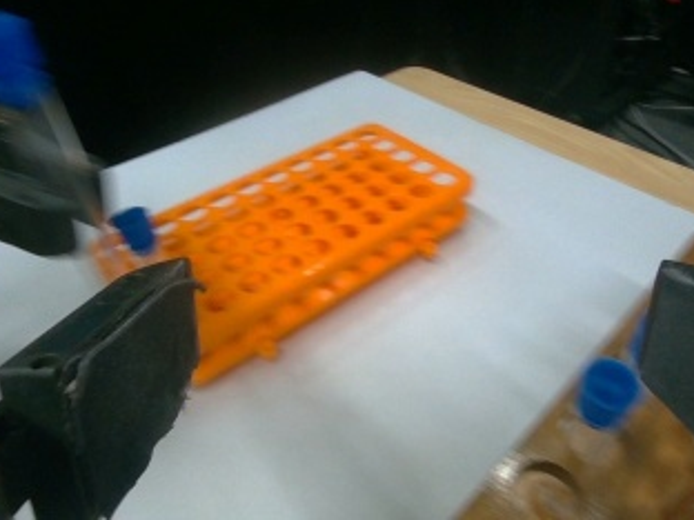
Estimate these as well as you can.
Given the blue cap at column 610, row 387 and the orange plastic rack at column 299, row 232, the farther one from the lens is the orange plastic rack.
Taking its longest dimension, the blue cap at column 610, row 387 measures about 2.1 centimetres.
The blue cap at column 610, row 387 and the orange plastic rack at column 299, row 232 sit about 22.4 centimetres from each other.
